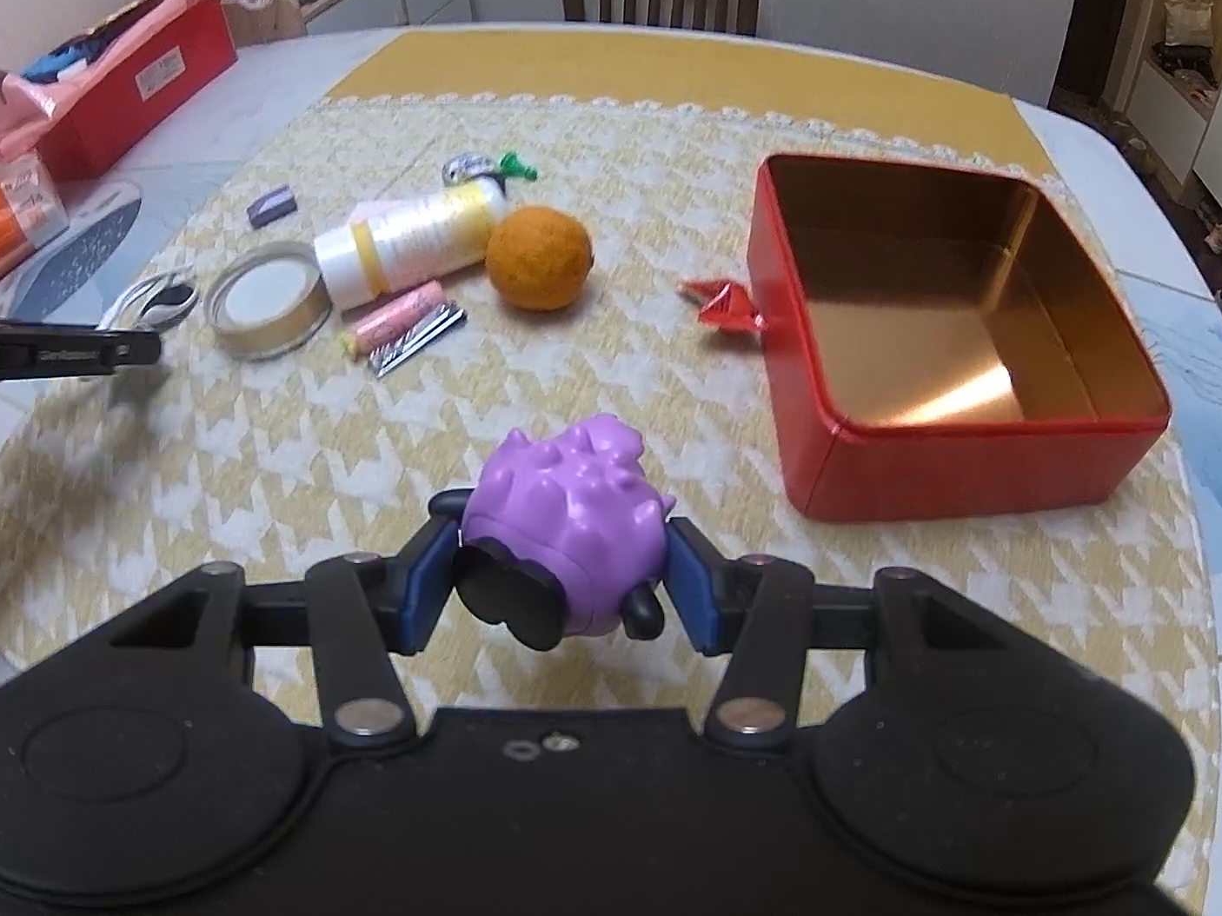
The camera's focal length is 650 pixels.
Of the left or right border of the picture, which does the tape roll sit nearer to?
Left.
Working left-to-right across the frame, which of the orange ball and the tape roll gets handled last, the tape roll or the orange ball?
The orange ball.
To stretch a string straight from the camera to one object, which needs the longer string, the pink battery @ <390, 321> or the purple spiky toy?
The pink battery.
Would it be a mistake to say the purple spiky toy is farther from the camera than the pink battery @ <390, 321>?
Yes.
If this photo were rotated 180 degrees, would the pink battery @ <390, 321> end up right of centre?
Yes.
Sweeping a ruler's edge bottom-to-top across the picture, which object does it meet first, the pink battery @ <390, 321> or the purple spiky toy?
The purple spiky toy.
